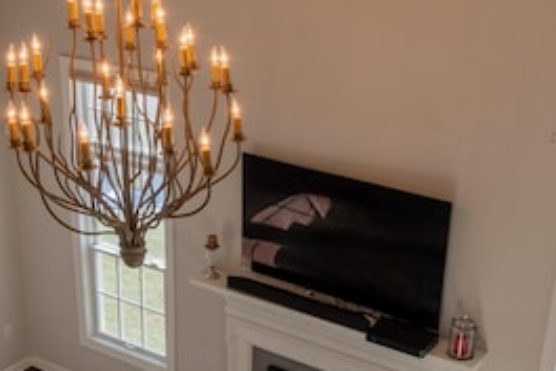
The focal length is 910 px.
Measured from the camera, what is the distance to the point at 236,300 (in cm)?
605

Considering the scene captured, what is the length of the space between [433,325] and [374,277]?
1.48ft

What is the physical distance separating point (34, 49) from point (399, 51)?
8.18 ft

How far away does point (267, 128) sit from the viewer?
5.69 metres

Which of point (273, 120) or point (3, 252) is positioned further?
point (3, 252)

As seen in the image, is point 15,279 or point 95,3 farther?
point 15,279

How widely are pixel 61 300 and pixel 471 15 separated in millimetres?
3998

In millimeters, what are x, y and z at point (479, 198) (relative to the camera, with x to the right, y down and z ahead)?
(1099, 77, 5072)

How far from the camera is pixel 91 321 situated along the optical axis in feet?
23.3

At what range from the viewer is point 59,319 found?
23.8ft

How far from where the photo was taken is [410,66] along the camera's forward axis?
5.10 metres

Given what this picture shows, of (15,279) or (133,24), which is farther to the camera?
(15,279)

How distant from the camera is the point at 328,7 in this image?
207 inches

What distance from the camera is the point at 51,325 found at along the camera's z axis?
7.33m

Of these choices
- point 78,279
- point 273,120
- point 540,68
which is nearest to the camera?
point 540,68

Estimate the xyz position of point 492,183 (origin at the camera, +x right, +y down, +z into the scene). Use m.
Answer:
(1.15, 0.00, 5.01)

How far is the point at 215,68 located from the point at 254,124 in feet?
8.45

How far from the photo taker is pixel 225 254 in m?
6.16

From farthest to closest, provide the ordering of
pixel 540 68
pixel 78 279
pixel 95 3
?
pixel 78 279 → pixel 540 68 → pixel 95 3

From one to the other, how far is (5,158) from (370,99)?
312 centimetres

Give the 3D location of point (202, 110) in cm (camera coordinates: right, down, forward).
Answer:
(-49, -48, 589)

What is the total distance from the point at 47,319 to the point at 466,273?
3.70 meters

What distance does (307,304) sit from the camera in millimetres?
5690
